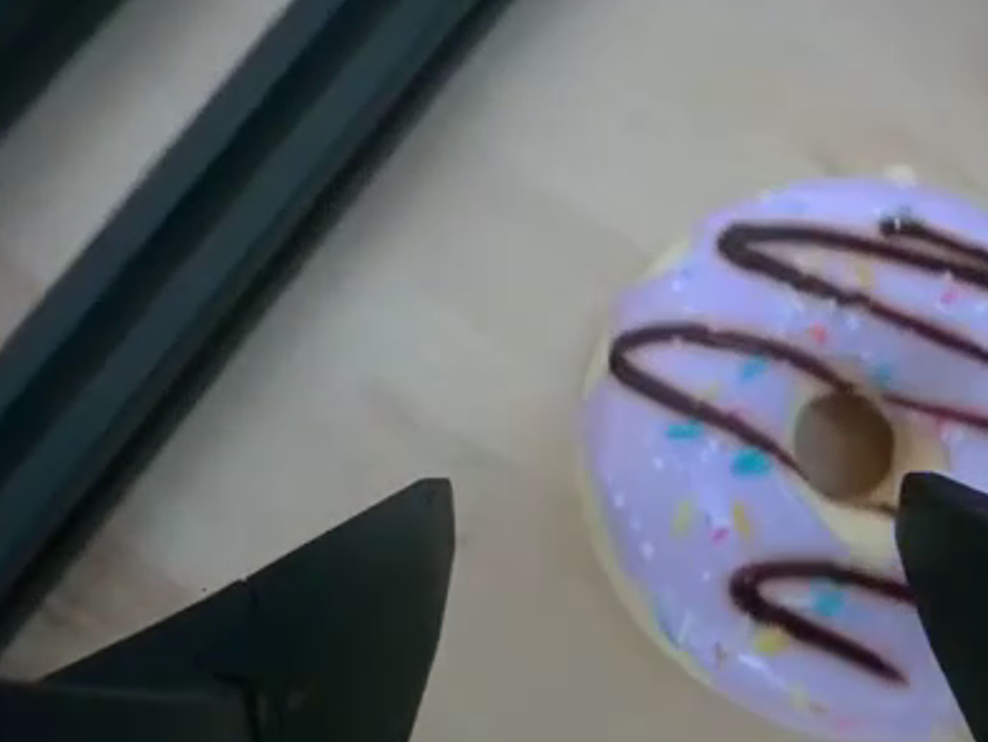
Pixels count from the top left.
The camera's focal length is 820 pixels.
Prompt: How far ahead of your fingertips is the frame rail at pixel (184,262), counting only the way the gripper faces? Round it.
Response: 2cm

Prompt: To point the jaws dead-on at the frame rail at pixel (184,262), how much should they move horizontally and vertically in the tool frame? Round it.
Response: left by 7cm; up by 3cm

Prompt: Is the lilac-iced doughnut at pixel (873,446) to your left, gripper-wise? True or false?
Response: false

